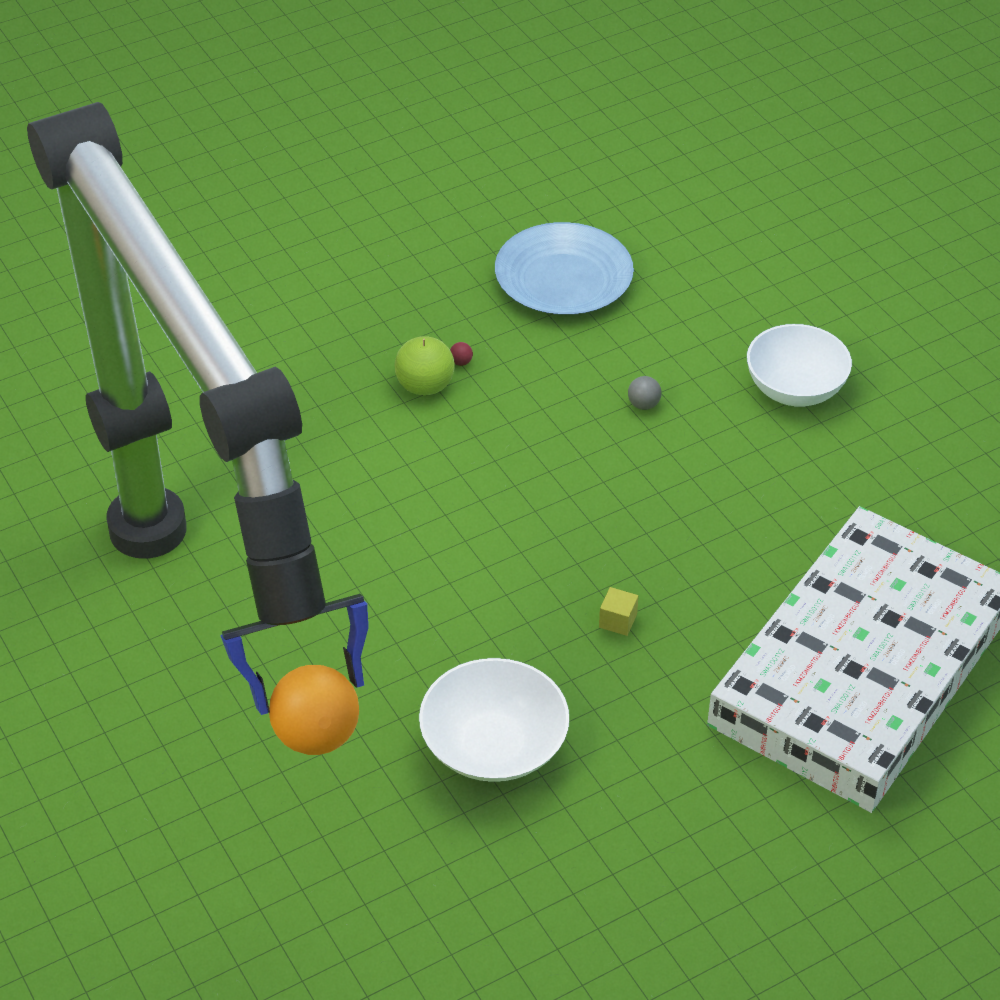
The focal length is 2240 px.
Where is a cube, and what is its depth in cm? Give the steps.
Location: (618, 611)
Edges: (612, 631), (624, 591)
Size in pixels = √((624 − 612)² + (631 − 591)²) = 42 px
Physical size ≈ 4.5 cm
Distance = focal length × physical size ÷ size in pixels = 2240 × 4.5 ÷ 42 = 240.0 cm
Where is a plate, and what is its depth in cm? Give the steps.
Location: (564, 268)
Edges: (495, 268), (632, 268)
Size in pixels = 632 − 495 = 137 px
Physical size ≈ 17.1 cm
Distance = focal length × physical size ÷ size in pixels = 2240 × 17.1 ÷ 137 = 279.6 cm
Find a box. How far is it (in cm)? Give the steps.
Location: (860, 658)
Edges: (784, 601), (942, 711)
Size in pixels = √((942 − 784)² + (711 − 601)²) = 193 px
Physical size ≈ 20.1 cm
Distance = focal length × physical size ÷ size in pixels = 2240 × 20.1 ÷ 193 = 233.3 cm
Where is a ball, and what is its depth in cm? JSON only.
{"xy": [644, 392], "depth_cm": 262.2}
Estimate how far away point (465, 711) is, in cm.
233.6
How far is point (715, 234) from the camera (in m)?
2.87
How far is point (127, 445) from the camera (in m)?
2.38
